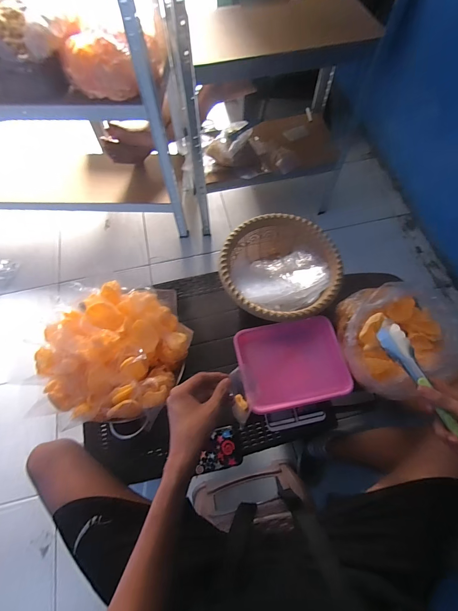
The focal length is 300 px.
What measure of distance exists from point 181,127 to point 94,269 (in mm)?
741

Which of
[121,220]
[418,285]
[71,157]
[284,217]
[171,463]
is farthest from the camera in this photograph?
[71,157]

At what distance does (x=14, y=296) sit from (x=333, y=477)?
57.28 inches

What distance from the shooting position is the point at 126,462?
645 mm

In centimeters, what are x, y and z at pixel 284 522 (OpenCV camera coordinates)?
(10.7, 41.9, 57.8)

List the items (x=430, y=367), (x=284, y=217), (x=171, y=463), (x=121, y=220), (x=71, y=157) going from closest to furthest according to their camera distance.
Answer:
(x=171, y=463), (x=430, y=367), (x=284, y=217), (x=121, y=220), (x=71, y=157)

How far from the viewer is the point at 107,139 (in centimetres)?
117.9

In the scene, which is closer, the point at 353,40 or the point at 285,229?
the point at 285,229

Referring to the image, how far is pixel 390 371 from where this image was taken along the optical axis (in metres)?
0.633

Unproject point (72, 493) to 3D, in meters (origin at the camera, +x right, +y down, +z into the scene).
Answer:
(-0.275, 0.330, 0.525)

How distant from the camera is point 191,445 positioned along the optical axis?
1.269ft

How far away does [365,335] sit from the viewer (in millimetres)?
516

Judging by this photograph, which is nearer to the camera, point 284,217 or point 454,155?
point 284,217

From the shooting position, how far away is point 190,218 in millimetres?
1483

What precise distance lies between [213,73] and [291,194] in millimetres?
629

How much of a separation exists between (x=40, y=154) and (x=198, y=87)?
118.2cm

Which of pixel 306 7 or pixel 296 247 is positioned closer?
pixel 296 247

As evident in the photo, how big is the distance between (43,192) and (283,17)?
5.508ft

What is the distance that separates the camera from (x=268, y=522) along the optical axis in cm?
57.9

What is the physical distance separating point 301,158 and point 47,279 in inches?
48.80

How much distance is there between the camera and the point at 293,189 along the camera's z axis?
4.997 ft

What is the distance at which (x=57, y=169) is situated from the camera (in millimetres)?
1975

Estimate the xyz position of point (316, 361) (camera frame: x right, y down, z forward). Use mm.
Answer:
(200, 128, 688)
